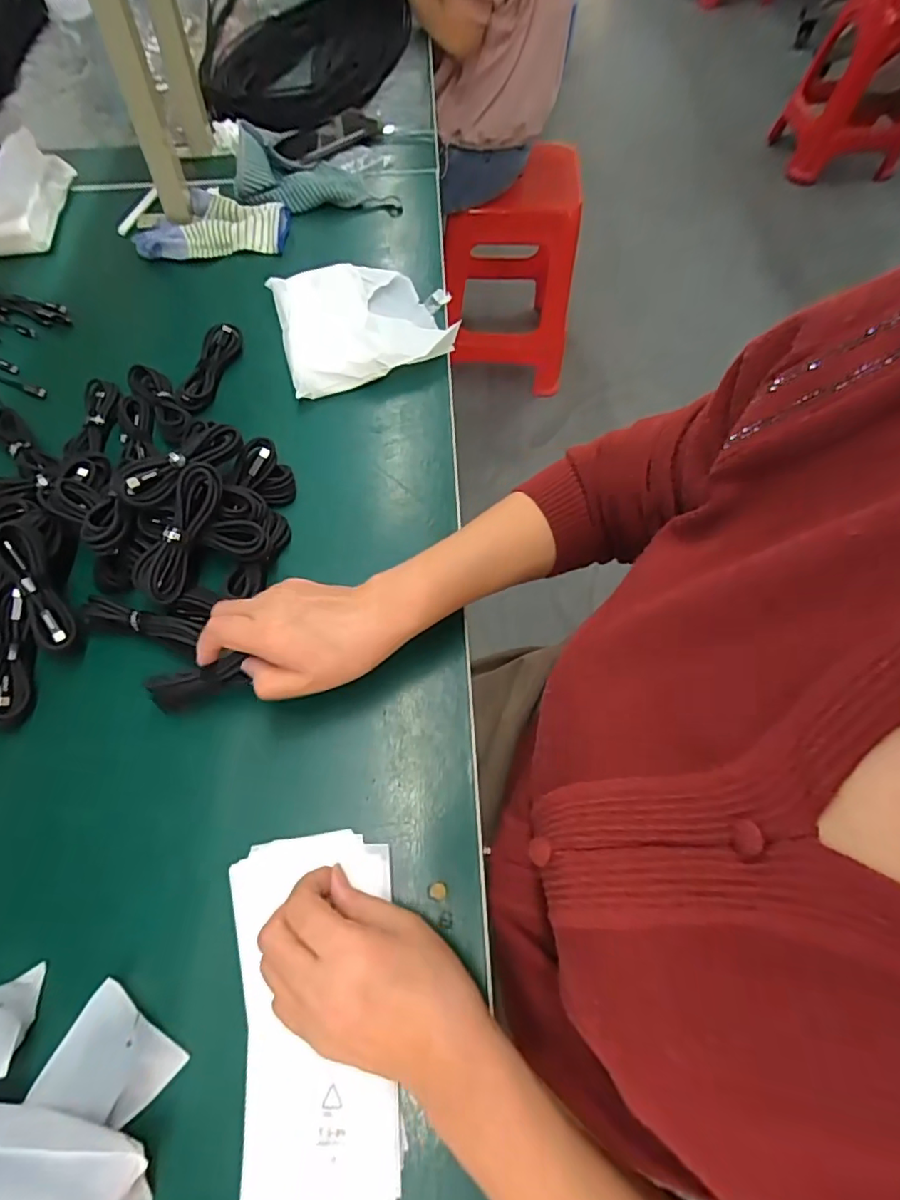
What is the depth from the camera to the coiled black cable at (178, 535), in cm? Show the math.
Edge pixels: (214, 468), (151, 598)
True size across the view ≈ 11.3 cm
Size in the image = sqrt((214 - 151)^2 + (598 - 468)^2) = 144 px
Focal length ≈ 540 px
Distance = focal length * true size / size in the image = 540 * 11.3 / 144 = 42.4 cm
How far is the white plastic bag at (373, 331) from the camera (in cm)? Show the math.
Edge pixels: (288, 367), (459, 323)
True size across the view ≈ 19.0 cm
Size in the image = sqrt((459 - 288)^2 + (367 - 323)^2) = 177 px
Distance = focal length * true size / size in the image = 540 * 19.0 / 177 = 58.0 cm
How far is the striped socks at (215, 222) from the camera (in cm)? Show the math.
Edge pixels: (132, 235), (287, 235)
True size across the view ≈ 19.3 cm
Size in the image = 287 - 132 = 155 px
Distance = focal length * true size / size in the image = 540 * 19.3 / 155 = 67.2 cm
